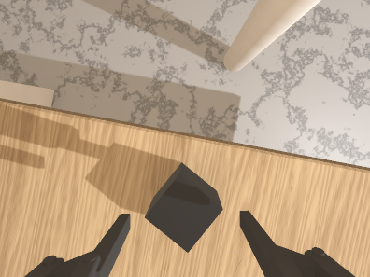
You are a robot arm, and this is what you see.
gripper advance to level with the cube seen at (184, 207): 1.6 centimeters
